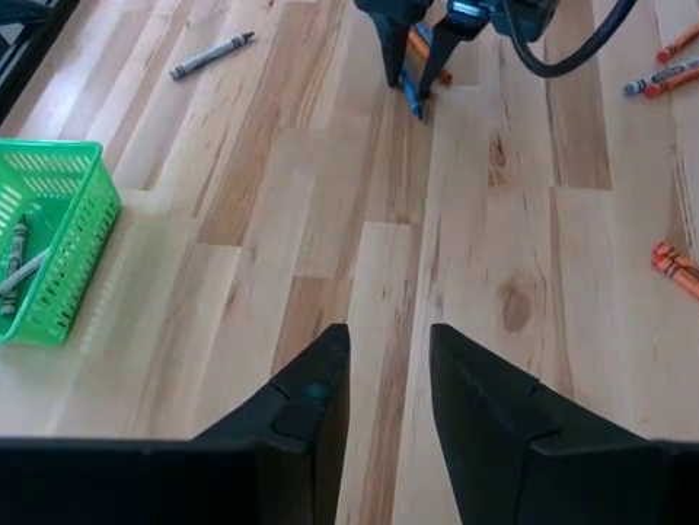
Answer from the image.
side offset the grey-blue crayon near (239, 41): left by 12 centimeters
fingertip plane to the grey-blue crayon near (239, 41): 41 centimeters
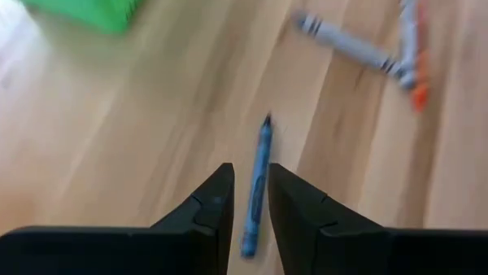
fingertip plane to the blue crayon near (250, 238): 3 centimeters
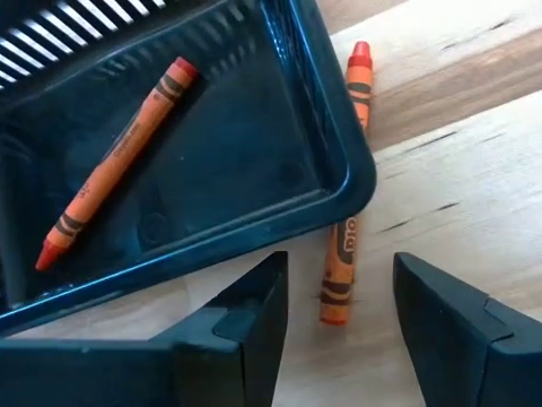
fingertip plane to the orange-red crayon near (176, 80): 4 centimeters
